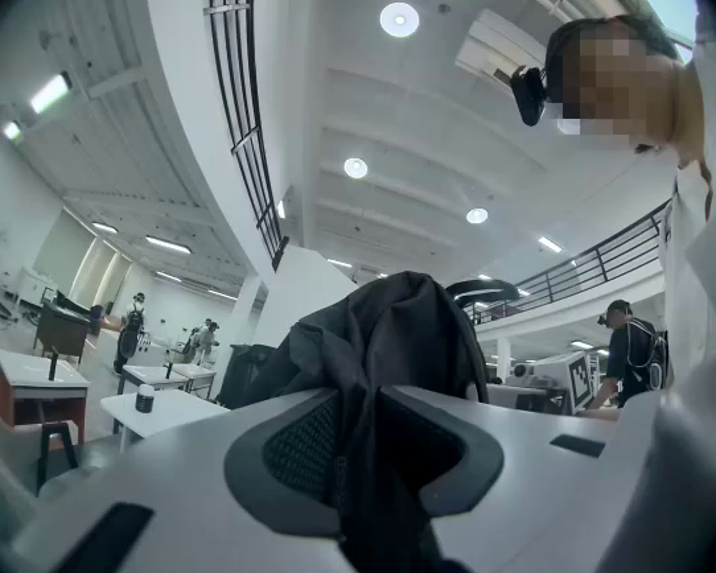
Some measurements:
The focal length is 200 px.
1. Between the spot at pixel column 358, row 106 and the spot at pixel column 185, row 238, what's the distance, in m? Answer in JSON.
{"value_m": 4.41}
2. What is the distance between the spot at pixel column 515, row 189 and the spot at pixel column 440, row 115, measured point to point, in m? Answer in JSON.
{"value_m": 2.79}
3. How far is the spot at pixel column 185, row 238 from me, looking through this camera, in m? Answer in JSON.
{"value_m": 2.96}
4. camera to the spot at pixel column 229, row 305 distance pls
Measure in m. Answer in JSON.
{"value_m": 5.81}
5. Quick check: how far is the spot at pixel column 177, row 221 from the spot at pixel column 267, row 182, in m? Answer in JSON.
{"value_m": 1.61}
6. Quick one: depth of the spot at pixel column 177, row 221, in m? Answer in JSON.
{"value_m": 2.46}
